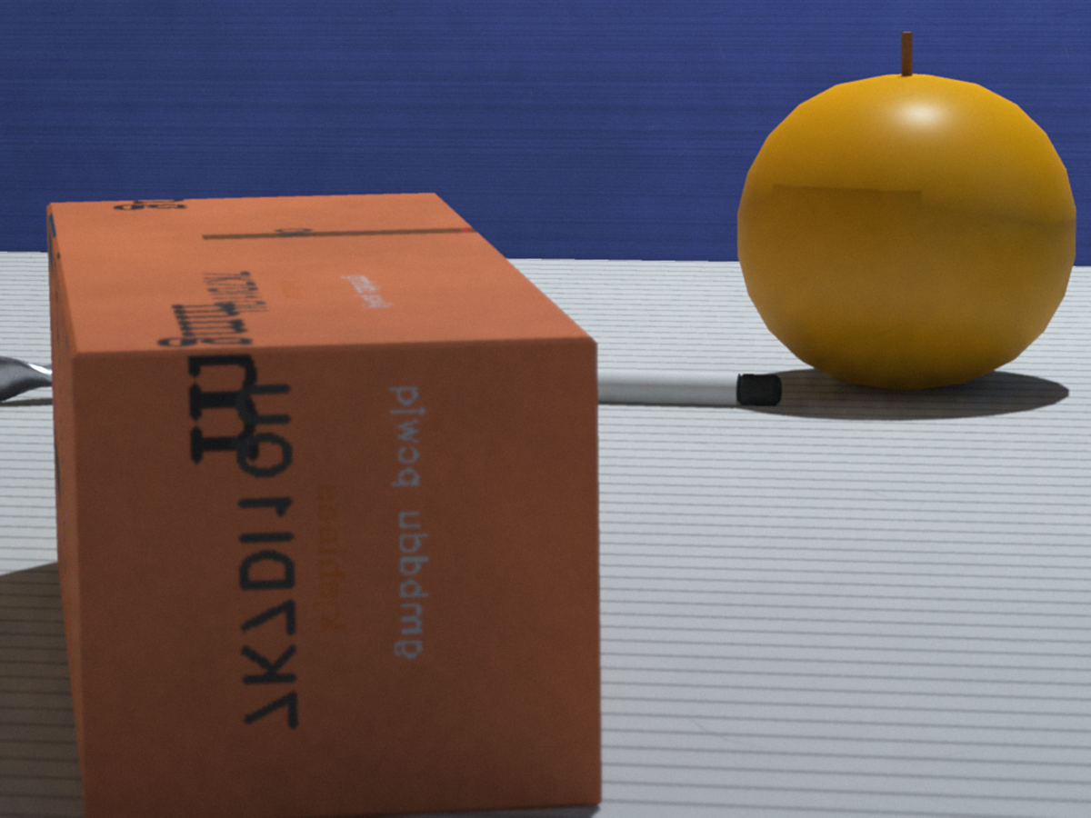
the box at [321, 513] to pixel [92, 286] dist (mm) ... 82
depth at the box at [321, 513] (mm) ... 570
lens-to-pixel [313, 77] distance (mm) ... 1588
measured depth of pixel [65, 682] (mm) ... 667
